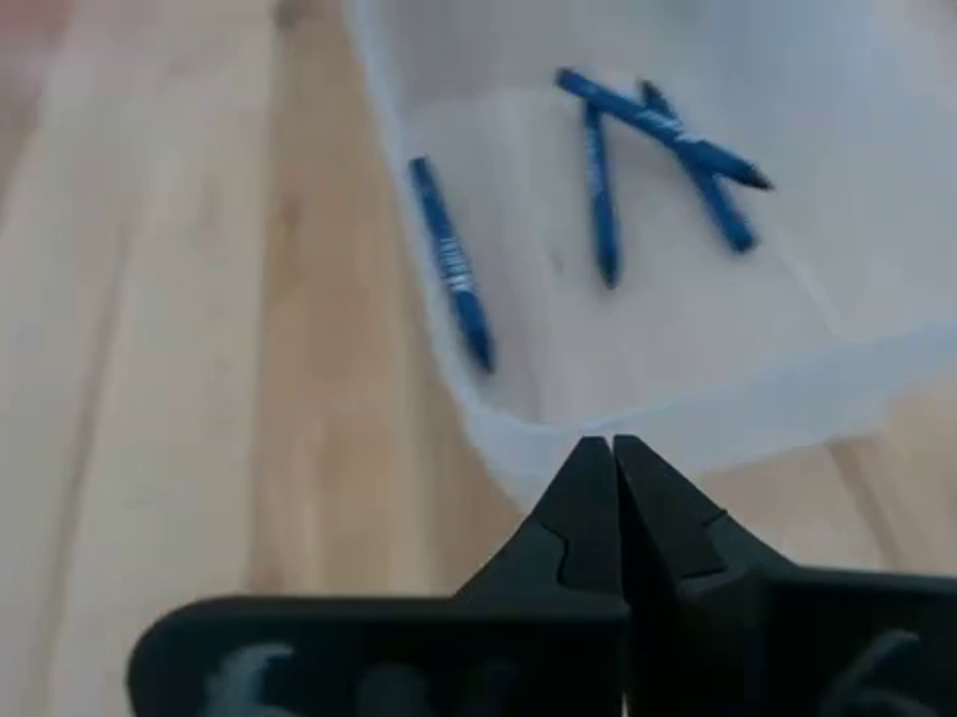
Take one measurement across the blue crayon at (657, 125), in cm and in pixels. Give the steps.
Physical size ≈ 9.5 cm
Opposite edges: (558, 71), (769, 188)
Size in the image = √((769 - 558)² + (188 - 71)²) = 241 px
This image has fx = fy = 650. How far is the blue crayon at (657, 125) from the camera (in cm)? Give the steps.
Distance from the camera = focal length · physical size / size in the image = 650 · 9.5 / 241 = 25.6 cm
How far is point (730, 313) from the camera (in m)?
0.202
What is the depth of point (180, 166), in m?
0.231
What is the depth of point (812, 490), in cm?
17.2
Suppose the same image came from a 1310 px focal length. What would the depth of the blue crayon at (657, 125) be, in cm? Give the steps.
Distance from the camera = focal length · physical size / size in the image = 1310 · 9.5 / 241 = 51.6 cm
